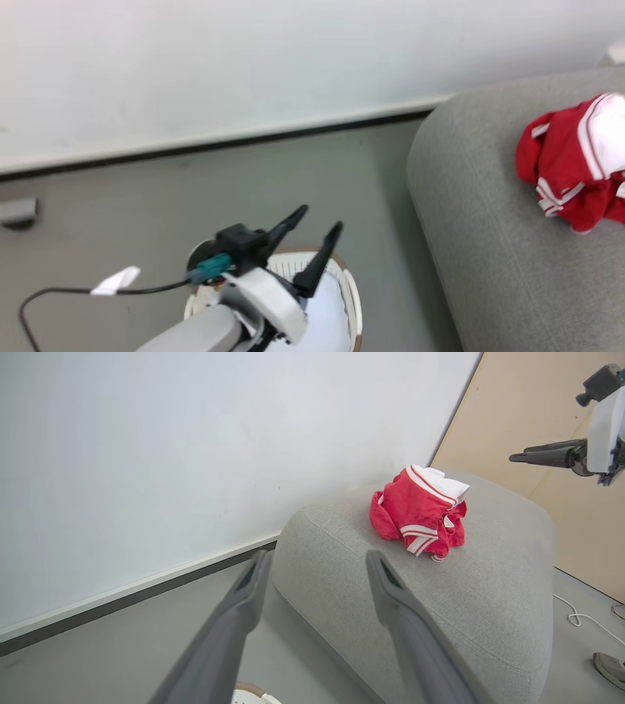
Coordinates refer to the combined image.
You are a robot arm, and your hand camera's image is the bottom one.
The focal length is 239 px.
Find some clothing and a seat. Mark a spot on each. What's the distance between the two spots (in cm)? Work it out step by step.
Clothing: at (420, 516), depth ≈ 39.7 cm
Seat: at (488, 586), depth ≈ 41.6 cm
Difference in the image plane ≈ 18.1 cm
Depth difference = 41.6 − 39.7 = 1.9 cm
Distance = √(difference in the image plane² + depth difference²) = √(18.1² + 1.9²) = 18.2 cm
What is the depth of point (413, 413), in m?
1.117
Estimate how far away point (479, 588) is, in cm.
41.0
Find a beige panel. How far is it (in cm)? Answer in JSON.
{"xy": [547, 410], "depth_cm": 111.8}
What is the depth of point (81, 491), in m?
0.414
